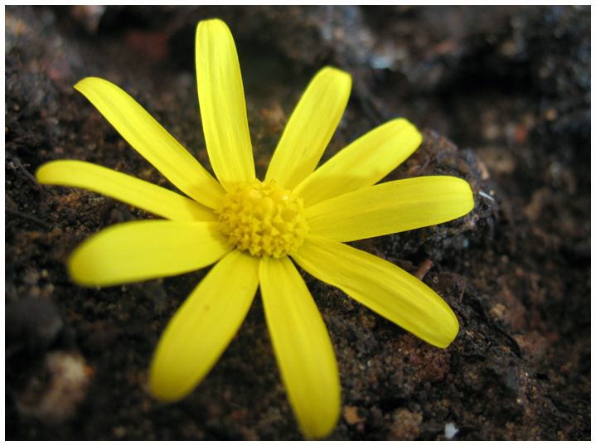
1. Is the yellow disc floret in excess of 4 cm from the lens?
A) No B) Yes
B
2. Find the distance between the yellow flower and the camera.
A) 7.6 cm B) 5.0 cm
B
3. For this image, determine the depth of the point at (x=301, y=361).
A) 20.4 cm B) 4.3 cm C) 9.4 cm
B
